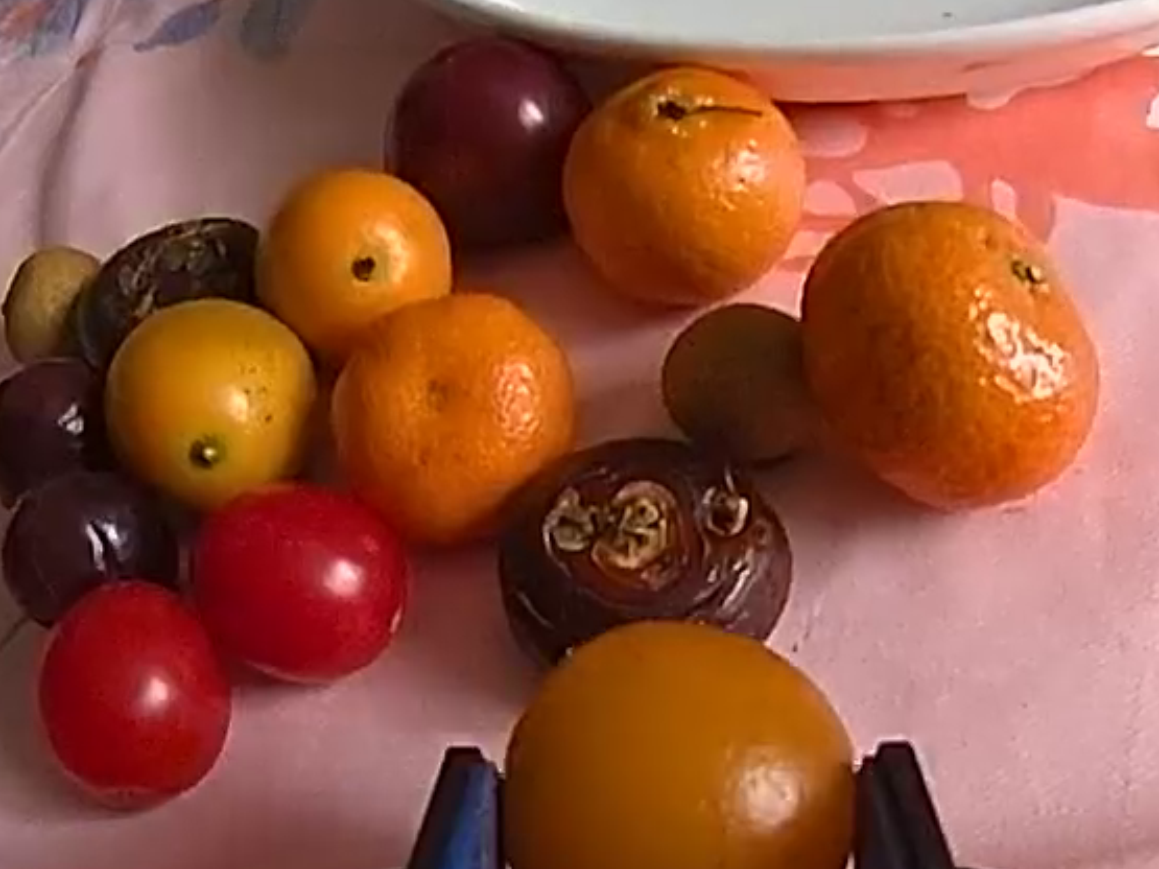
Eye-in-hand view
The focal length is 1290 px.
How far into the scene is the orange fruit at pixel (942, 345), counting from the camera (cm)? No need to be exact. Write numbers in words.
Sixteen centimetres.
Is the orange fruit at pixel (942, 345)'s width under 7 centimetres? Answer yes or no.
Yes.
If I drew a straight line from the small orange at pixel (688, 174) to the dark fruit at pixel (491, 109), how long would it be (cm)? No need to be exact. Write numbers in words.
Four centimetres.
